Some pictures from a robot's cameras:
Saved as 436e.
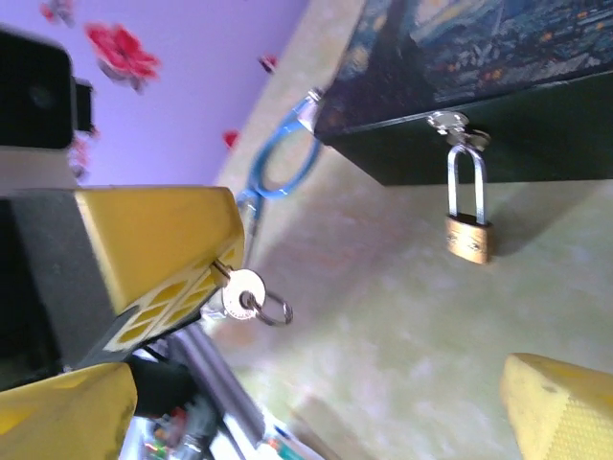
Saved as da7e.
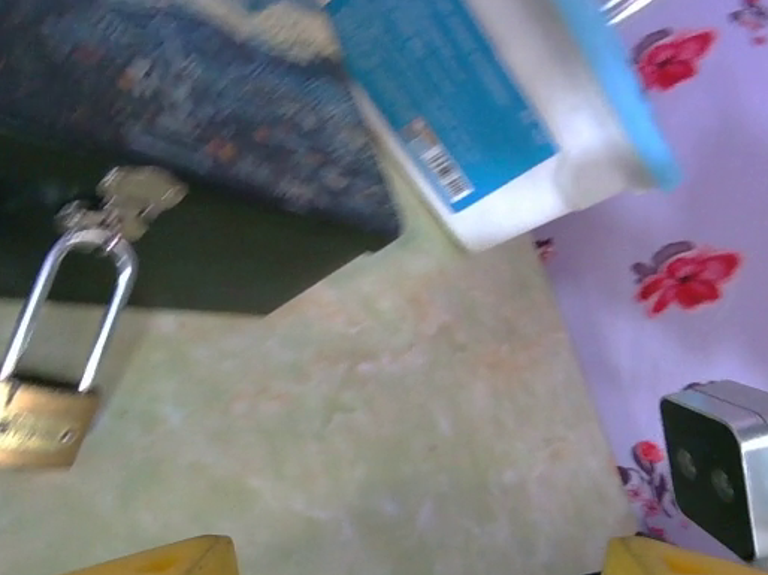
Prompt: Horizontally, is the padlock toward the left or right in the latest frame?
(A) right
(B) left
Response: B

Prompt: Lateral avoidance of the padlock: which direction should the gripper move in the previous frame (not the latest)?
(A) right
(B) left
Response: B

